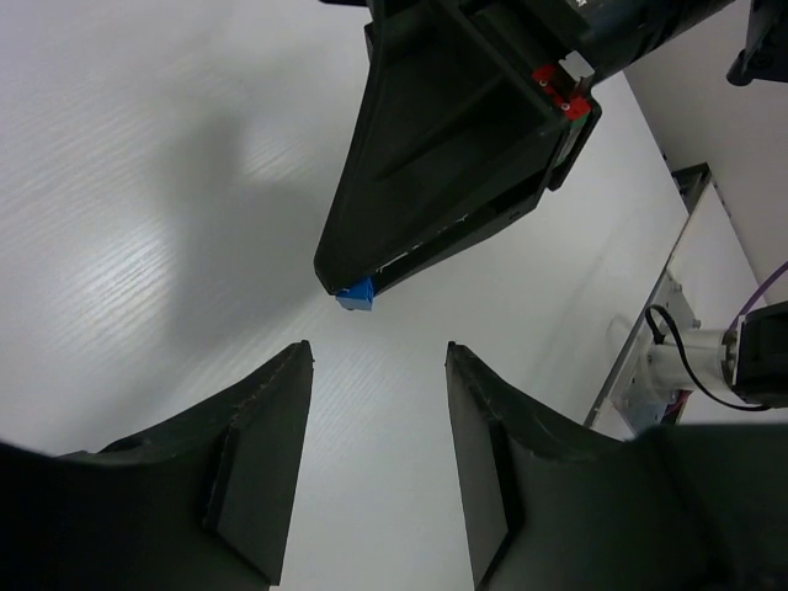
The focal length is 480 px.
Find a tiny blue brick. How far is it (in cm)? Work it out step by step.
Location: (353, 298)
Edge pixels: (336, 294), (373, 294)
Size in the image = 373 - 336 = 37 px
True size ≈ 1.2 cm
Depth = focal length * true size / size in the image = 480 * 1.2 / 37 = 15.6 cm
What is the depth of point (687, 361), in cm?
49.9
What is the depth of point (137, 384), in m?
0.252
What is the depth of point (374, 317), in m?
0.343
